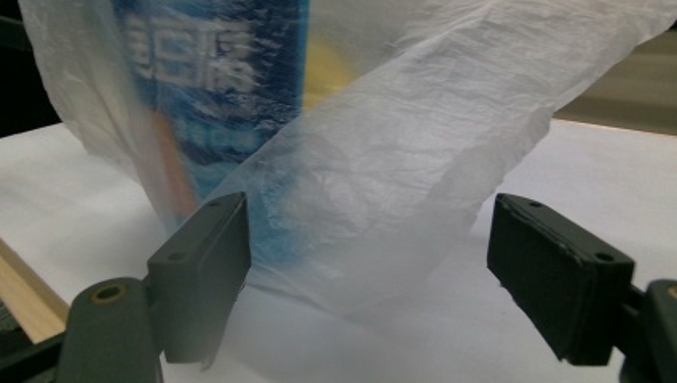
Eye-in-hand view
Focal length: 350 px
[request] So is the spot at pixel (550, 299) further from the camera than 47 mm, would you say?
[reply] yep
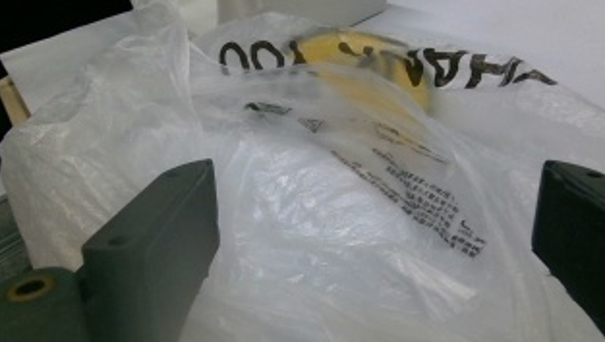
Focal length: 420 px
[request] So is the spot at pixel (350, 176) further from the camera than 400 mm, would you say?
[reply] nope
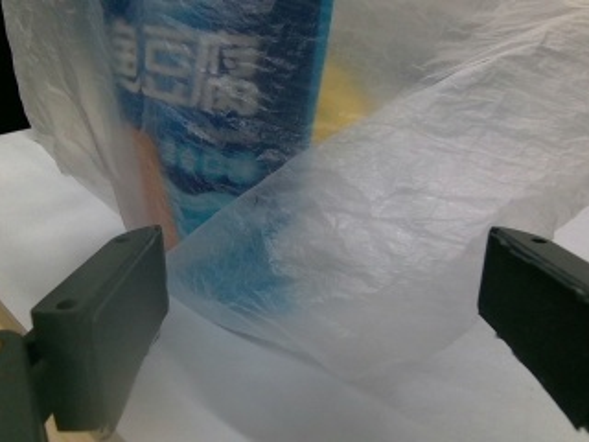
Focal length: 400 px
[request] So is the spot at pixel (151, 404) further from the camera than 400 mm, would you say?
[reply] nope
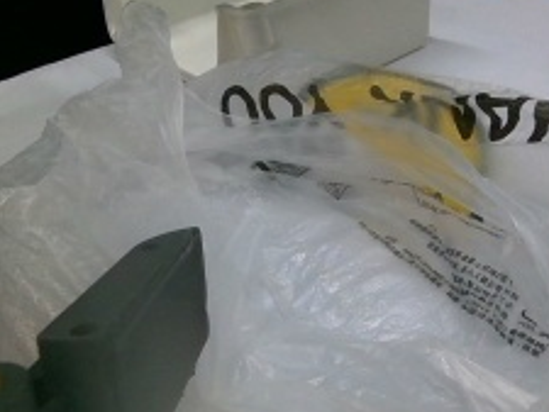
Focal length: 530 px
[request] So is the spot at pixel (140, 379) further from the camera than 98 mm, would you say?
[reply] nope
